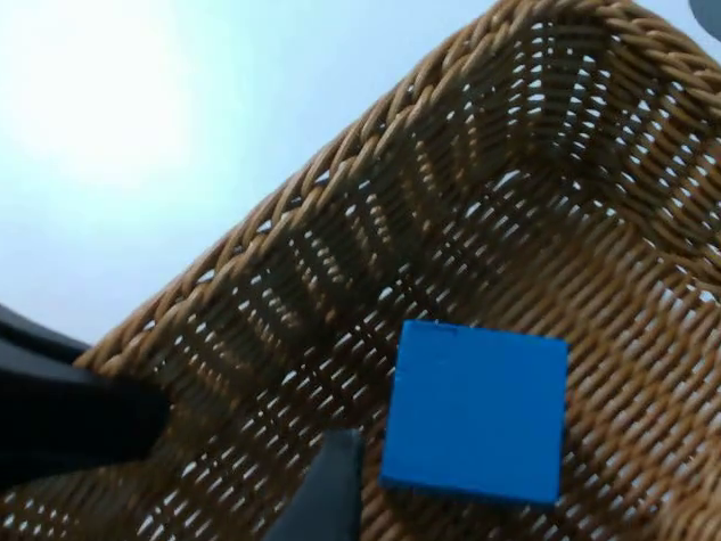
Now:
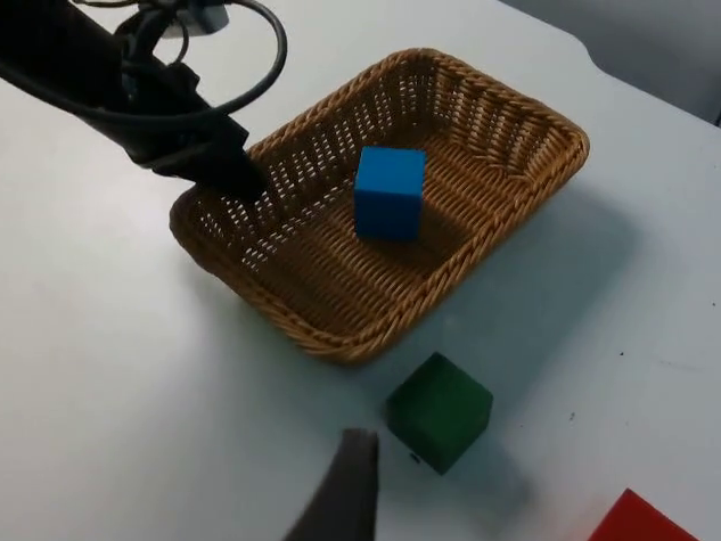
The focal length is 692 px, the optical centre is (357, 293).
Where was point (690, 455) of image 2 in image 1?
out of view
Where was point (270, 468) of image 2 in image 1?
out of view
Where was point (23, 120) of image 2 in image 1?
out of view
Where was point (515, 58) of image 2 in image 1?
out of view
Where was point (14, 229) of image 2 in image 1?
out of view
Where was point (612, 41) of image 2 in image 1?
out of view
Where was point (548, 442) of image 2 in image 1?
out of view
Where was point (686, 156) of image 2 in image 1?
out of view
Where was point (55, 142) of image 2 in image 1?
out of view
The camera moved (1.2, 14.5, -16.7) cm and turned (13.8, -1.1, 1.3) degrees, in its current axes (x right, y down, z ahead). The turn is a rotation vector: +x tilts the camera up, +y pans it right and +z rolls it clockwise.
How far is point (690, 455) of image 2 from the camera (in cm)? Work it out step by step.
Match in image 1: out of view, so can't triangulate
Depth ~ 47.3 cm
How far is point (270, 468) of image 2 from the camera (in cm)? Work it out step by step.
Match in image 1: out of view, so can't triangulate
Depth ~ 48.0 cm
